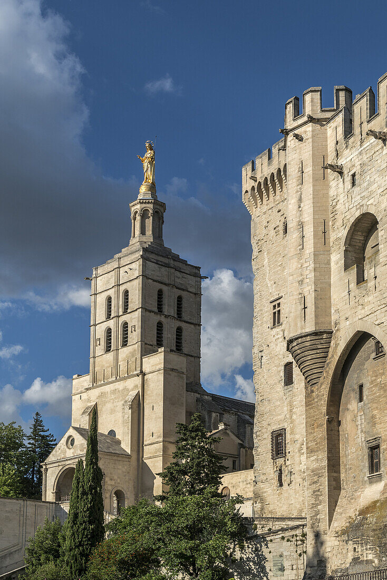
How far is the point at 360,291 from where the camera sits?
91.1 ft

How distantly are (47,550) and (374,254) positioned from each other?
23570mm

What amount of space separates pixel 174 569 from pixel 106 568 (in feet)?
10.1

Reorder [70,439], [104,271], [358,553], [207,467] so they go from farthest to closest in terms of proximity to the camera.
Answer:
1. [104,271]
2. [70,439]
3. [207,467]
4. [358,553]

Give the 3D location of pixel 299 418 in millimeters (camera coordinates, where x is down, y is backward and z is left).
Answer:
(5354, -34750, -4390)

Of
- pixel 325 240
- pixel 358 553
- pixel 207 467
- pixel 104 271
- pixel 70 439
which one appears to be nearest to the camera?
pixel 358 553

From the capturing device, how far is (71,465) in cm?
5759

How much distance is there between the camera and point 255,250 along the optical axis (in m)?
40.7

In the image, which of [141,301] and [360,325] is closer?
[360,325]

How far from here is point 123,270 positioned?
69812 mm

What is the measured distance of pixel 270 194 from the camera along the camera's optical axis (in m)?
40.2

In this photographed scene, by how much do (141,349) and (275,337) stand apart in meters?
28.5

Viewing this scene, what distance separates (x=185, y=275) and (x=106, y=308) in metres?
7.36

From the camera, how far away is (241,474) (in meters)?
47.8

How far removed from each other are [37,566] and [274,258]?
18784 mm

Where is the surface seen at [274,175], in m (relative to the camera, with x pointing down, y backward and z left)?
(-5.41, -39.47, -3.84)

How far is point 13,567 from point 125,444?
1429 cm

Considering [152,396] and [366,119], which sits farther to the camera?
[152,396]

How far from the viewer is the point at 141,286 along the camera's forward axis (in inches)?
2660

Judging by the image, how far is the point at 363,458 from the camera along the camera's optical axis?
1064 inches

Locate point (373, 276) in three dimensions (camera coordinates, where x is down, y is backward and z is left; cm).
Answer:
(-43, -2697, -579)

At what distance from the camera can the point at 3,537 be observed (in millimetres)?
48750

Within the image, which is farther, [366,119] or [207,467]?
[207,467]
